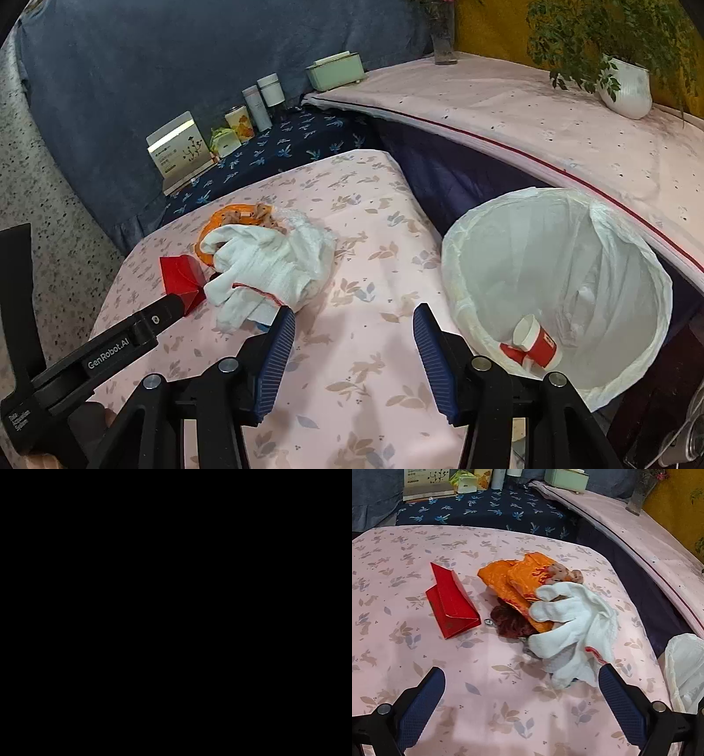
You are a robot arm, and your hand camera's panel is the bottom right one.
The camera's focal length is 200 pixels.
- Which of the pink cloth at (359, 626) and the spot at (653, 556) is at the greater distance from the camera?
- The spot at (653, 556).
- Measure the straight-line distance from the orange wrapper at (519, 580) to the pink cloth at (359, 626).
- 23.4 cm.
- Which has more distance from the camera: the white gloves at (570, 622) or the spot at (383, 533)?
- The spot at (383, 533).
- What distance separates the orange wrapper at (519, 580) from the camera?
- 21.9 cm.
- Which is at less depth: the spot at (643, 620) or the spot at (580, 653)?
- The spot at (580, 653).
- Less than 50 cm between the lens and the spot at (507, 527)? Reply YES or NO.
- NO.
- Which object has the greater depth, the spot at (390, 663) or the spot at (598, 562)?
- The spot at (598, 562).
